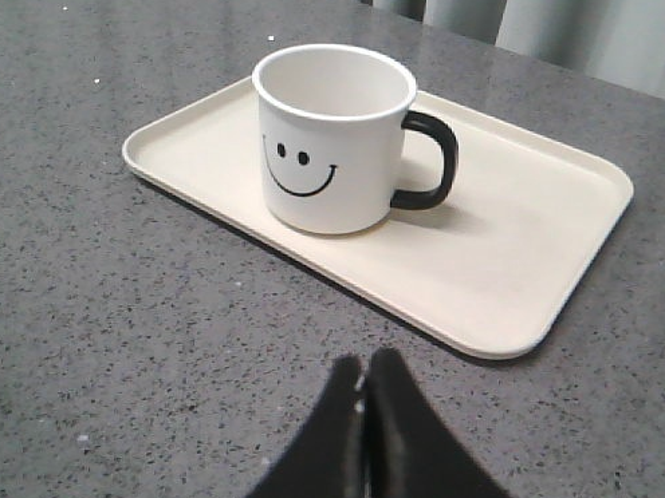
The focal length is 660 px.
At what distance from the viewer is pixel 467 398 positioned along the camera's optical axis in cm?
32.3

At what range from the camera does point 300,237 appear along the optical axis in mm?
404

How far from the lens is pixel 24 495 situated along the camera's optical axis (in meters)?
0.280

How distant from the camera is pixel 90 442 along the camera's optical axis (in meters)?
0.299

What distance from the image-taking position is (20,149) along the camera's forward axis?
466mm

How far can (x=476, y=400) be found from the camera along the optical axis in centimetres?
32.2

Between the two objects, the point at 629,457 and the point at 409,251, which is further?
the point at 409,251

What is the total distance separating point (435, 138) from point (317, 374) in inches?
5.77

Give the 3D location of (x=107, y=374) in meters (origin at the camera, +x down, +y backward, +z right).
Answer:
(0.060, -0.326, -0.107)

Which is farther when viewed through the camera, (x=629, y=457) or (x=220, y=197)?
(x=220, y=197)

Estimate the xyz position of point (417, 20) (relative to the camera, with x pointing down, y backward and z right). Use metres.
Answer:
(-0.253, -0.720, 0.094)

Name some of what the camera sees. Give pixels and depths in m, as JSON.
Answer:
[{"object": "mug", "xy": [331, 139], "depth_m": 0.351}]

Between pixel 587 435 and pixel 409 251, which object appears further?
pixel 409 251

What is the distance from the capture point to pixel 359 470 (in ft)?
0.263

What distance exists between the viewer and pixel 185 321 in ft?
1.159

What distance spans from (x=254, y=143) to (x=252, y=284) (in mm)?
145

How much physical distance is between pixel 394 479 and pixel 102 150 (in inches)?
17.24

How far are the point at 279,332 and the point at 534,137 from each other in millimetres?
260
